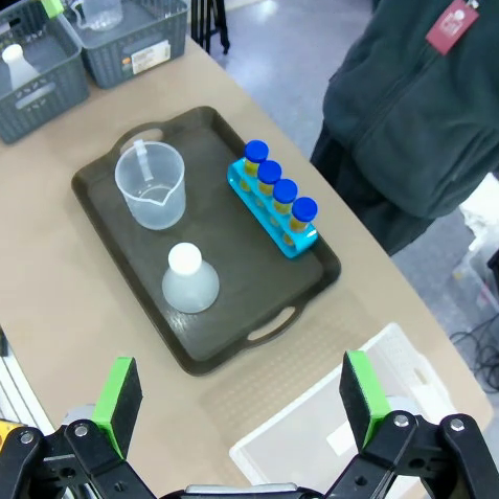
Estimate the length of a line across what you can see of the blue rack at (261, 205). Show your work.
True size: about 17.3 cm
Opposite edges: (237, 161), (306, 249)
Size in pixels = sqrt((306 - 237)^2 + (249 - 161)^2) = 112 px
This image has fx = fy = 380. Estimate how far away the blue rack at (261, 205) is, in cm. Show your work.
Distance = focal length * true size / size in pixels = 380 * 17.3 / 112 = 58.7 cm
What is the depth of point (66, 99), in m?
0.637
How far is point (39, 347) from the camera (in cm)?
52.3
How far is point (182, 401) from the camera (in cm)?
51.6
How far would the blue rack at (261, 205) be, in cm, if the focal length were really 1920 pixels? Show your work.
Distance = focal length * true size / size in pixels = 1920 * 17.3 / 112 = 296.6 cm
